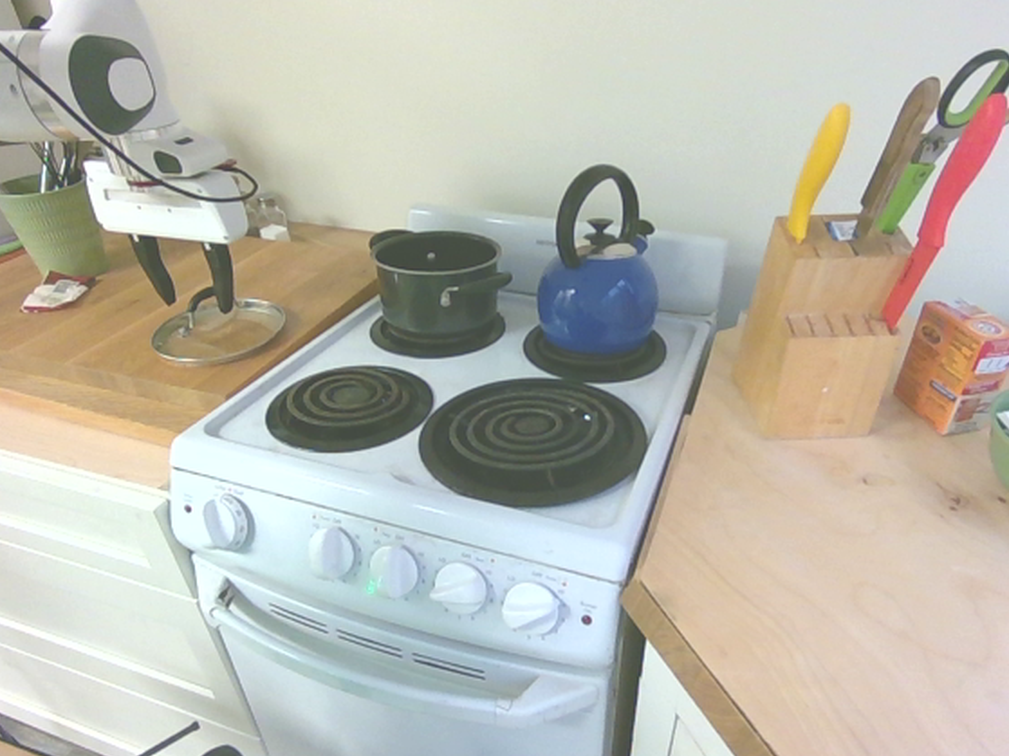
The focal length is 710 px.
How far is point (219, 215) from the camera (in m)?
0.784
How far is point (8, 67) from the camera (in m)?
0.633
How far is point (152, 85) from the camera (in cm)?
71.6
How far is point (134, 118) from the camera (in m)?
0.692
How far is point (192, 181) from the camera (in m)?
0.764
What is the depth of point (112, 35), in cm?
67.8
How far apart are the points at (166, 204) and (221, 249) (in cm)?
7.2
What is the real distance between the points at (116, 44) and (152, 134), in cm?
10.2
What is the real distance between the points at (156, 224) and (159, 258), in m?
0.065
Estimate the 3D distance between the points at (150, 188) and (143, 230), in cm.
6.9
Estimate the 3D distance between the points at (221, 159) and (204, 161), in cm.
2.5
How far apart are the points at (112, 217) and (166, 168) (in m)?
0.142
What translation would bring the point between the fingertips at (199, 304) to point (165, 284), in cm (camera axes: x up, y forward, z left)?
2.4, -0.6, 4.1
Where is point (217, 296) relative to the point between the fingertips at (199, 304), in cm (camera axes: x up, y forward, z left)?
0.3, -3.4, -3.8
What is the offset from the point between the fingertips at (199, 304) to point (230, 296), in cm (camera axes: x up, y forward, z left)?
0.6, -1.9, -4.7
